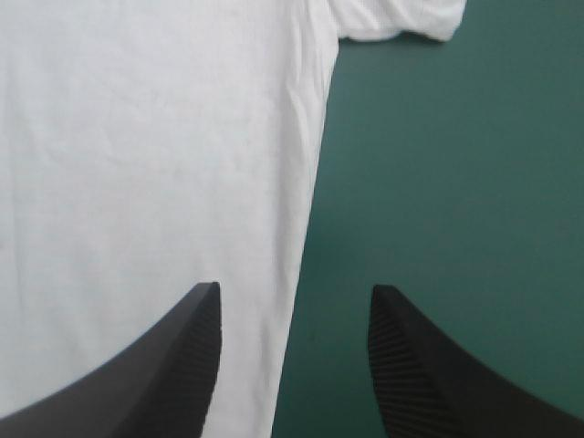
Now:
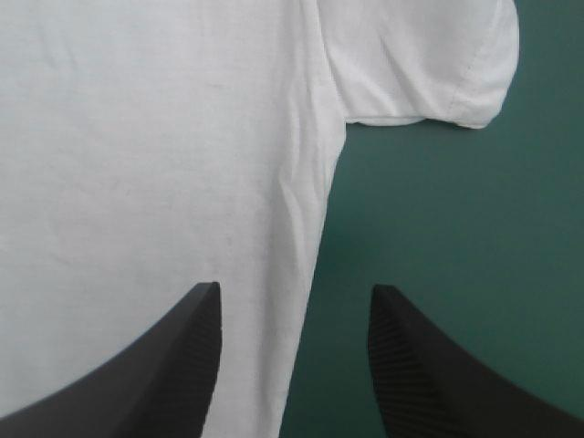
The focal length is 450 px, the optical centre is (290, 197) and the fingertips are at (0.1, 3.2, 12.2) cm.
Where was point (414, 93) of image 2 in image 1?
[391, 7]
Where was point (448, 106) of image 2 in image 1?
[418, 16]
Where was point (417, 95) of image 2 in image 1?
[393, 8]
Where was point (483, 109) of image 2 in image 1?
[446, 20]
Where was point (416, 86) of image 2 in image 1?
[392, 1]
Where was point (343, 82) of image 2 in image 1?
[334, 1]
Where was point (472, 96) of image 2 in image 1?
[436, 6]
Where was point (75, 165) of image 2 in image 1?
[123, 81]
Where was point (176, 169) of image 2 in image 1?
[202, 82]
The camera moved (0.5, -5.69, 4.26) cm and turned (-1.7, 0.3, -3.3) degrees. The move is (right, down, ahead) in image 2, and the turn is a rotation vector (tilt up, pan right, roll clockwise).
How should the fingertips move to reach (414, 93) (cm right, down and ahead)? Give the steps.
Same point in image 1: (391, 7)
Lens distortion: small
Without the rotation = (391, 7) rotated by (1.7, -0.3, 3.3) degrees = (401, -3)
Parallax in y = -3 − 93 = -96 px
Pixels from centre = -3 − 197 = -200 px
Depth = (focal length × move down − pixels from centre × move ahead) / parallax = (450 × (-5.69) − (-200) × 4.26) / (-96) = (-2560.5 − (-852)) / (-96) = -1708.5 / (-96) = 17.8 cm
Right of the camera = (x − centre x) × depth / focal length = (414 − 290) × 17.8 / 450 = 4.9 cm
Down from the camera = (y − centre y) × depth / focal length = (93 − 197) × 17.8 / 450 = -4.1 cm
From the fingertips = (right, down, depth) − fingertips = (4.9, -4.1, 17.8) − (0.1, 3.2, 12.2) = (4.8, -7.3, 5.6) cm
Between the fingers? no
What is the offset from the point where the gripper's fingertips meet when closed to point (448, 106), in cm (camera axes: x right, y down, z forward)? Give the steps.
Same point in image 1: (418, 16)
Lens distortion: small
Without the rotation = (418, 16) rotated by (1.7, -0.3, 3.3) degrees = (428, 8)
Parallax in y = 8 − 106 = -98 px
Pixels from centre = 8 − 197 = -189 px
Depth = (focal length × move down − pixels from centre × move ahead) / parallax = (450 × (-5.69) − (-189) × 4.26) / (-98) = (-2560.5 − (-805.14)) / (-98) = -1755.36 / (-98) = 17.9 cm
Right of the camera = (x − centre x) × depth / focal length = (448 − 290) × 17.9 / 450 = 6.3 cm
Down from the camera = (y − centre y) × depth / focal length = (106 − 197) × 17.9 / 450 = -3.6 cm
From the fingertips = (right, down, depth) − fingertips = (6.3, -3.6, 17.9) − (0.1, 3.2, 12.2) = (6.2, -6.8, 5.7) cm
Between the fingers? no
